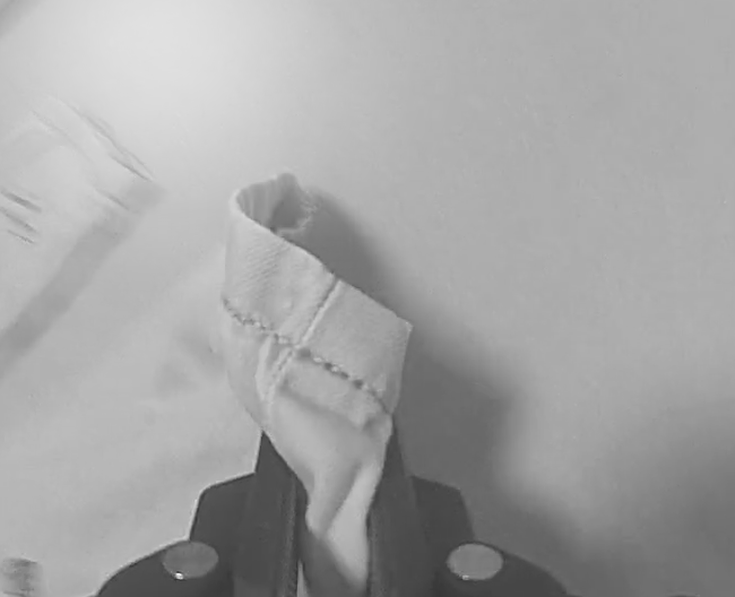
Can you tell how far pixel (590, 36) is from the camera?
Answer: Around 21.1 centimeters
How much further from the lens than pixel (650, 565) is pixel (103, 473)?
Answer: Around 6.3 centimeters
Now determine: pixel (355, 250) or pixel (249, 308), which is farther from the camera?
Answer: Pixel (355, 250)
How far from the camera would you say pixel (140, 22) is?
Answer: Around 36.8 centimeters
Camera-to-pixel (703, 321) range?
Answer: Around 15.2 centimeters
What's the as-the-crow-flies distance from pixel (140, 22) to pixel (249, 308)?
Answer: Around 30.6 centimeters
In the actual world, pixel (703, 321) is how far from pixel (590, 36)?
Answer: Around 10.9 centimeters
